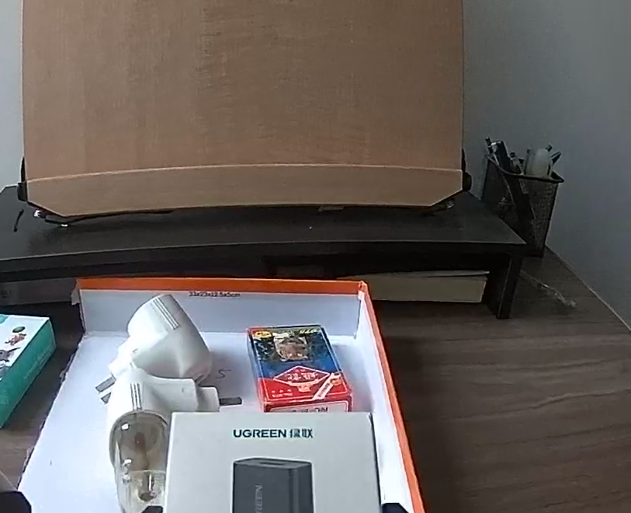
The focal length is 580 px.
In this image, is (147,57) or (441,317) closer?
(147,57)

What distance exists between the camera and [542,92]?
659mm

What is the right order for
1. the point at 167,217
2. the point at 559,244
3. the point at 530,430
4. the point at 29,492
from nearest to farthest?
1. the point at 29,492
2. the point at 530,430
3. the point at 167,217
4. the point at 559,244

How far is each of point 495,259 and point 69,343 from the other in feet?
1.223

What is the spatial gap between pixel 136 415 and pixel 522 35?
0.594 m

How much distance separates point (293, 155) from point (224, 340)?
0.170 metres

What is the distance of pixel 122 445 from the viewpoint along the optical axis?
0.289 m

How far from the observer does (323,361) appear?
398 mm

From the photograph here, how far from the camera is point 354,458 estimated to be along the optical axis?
13.5 cm

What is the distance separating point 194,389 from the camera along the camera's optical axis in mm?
326

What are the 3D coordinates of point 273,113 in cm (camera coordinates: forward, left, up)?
(48.9, 3.4, 12.3)

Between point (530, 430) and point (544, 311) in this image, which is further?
point (544, 311)

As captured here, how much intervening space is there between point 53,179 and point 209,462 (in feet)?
1.289

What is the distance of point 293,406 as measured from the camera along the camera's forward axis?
0.359 metres

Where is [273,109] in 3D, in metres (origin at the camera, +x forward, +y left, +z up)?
(0.488, 0.034, 0.128)

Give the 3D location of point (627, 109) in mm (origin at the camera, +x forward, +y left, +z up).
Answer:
(685, -416, 217)

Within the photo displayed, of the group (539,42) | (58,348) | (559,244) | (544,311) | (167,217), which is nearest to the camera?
(58,348)

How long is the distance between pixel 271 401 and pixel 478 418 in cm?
14.9

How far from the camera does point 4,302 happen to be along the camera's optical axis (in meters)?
0.483

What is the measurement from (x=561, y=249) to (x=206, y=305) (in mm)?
534

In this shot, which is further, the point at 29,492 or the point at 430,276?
the point at 430,276

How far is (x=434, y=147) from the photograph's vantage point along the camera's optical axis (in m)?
0.518

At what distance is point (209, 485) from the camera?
128mm
